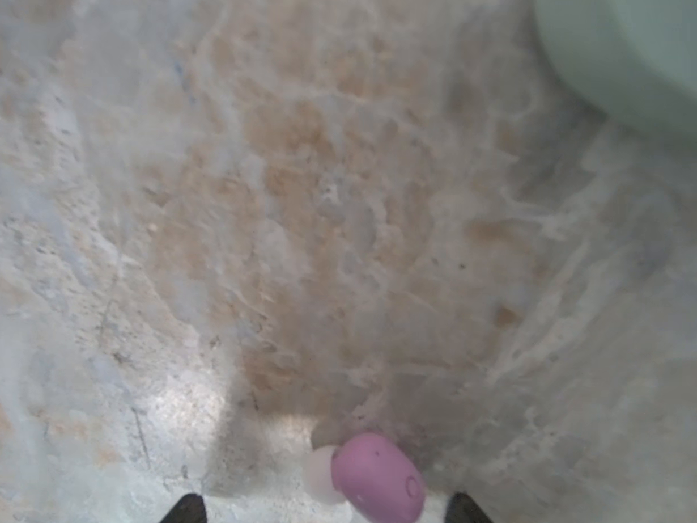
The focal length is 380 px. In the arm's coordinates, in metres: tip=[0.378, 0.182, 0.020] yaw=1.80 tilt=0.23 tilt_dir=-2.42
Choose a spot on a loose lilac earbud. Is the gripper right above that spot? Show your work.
Loose lilac earbud: pixel (378, 480)
Going straight down, the gripper lands at: (324, 499)
Offset right in the picture: about 0.013 m
Offset up in the picture: about 0.015 m
Picture right, in the arm's axes = (cos(yaw), sin(yaw)) = (cos(1.80), sin(1.80)) = (-0.227, 0.974)
Picture up, in the arm's axes = (-sin(yaw), cos(yaw)) = (-0.974, -0.227)
Move = offset right * picture right + offset up * picture up = 0.013 * (-0.227, 0.974) + 0.015 * (-0.974, -0.227) = (-0.018, 0.009) m
Goal = tip + move = (0.378, 0.182) + (-0.018, 0.009) = (0.360, 0.191) m
Length of the move = sqrt((-0.018)^2 + 0.009^2) = 0.02012 m
Lined up (within 0.02 m)? 0.02012 >= 0.02, so no
